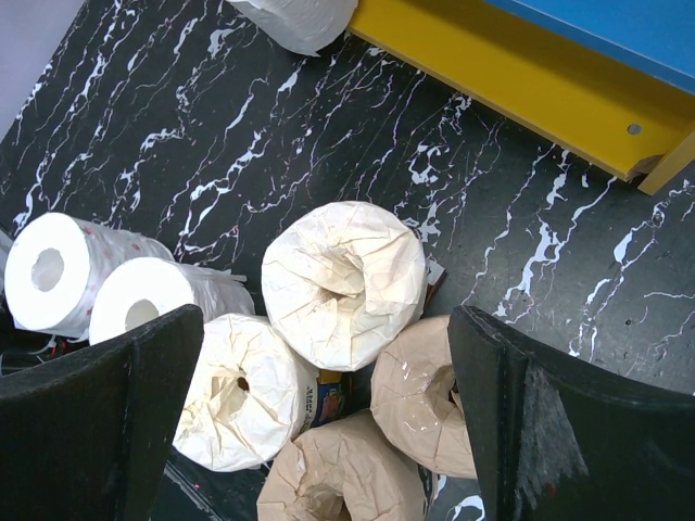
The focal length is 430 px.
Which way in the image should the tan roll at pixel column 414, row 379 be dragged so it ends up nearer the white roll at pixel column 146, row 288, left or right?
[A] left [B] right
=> [A] left
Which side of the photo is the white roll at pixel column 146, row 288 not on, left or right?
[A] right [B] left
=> [A] right
